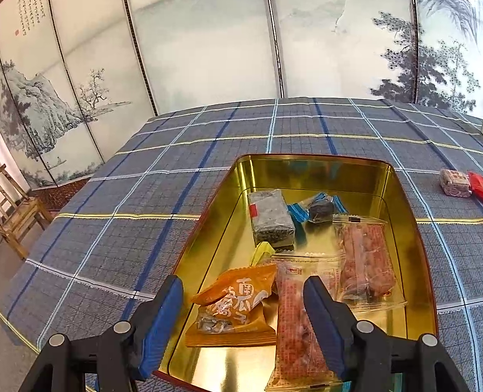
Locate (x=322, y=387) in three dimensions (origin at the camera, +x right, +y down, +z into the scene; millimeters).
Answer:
(54, 125, 113)

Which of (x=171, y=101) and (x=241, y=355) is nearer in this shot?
(x=241, y=355)

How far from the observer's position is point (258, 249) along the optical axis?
0.198 m

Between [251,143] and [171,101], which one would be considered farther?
[171,101]

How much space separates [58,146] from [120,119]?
56.4 centimetres

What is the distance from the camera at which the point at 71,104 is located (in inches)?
37.36

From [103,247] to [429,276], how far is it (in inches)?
12.99

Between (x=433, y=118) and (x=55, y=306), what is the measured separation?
33.11 inches

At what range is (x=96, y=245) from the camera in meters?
0.263

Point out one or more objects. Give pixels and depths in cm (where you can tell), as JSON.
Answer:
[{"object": "blue-wrapped dark sweet", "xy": [318, 206], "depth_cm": 22.5}, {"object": "orange packet", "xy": [237, 308], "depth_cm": 14.4}, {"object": "grey block", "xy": [270, 219], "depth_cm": 21.2}, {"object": "gold-lined tin", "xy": [322, 159], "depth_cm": 25.0}, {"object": "small pink wrapped block", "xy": [455, 183]}, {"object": "wooden chair", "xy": [8, 211]}]

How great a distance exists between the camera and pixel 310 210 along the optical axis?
0.227 meters

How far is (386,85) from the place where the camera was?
65.6 cm

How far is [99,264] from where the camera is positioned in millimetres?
237

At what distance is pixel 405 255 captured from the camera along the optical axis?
0.546 feet

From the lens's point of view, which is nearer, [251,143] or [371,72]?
[251,143]

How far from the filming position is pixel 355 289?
150mm

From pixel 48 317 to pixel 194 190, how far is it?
25.5 cm

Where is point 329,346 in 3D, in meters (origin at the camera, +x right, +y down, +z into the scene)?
(0.032, 0.053, 0.069)
